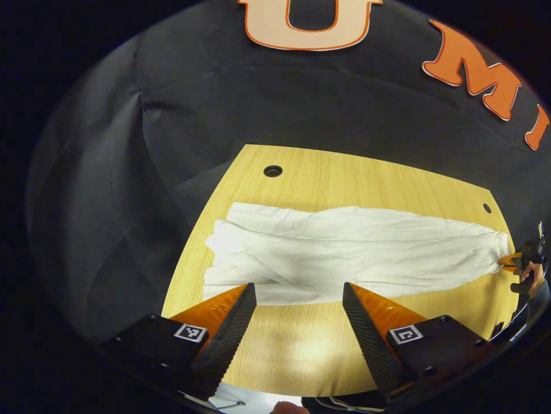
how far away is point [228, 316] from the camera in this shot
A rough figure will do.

0.09 meters

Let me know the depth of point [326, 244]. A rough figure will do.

0.37 meters

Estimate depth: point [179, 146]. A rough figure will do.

0.54 meters

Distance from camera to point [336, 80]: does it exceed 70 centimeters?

no

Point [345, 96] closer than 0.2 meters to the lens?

no

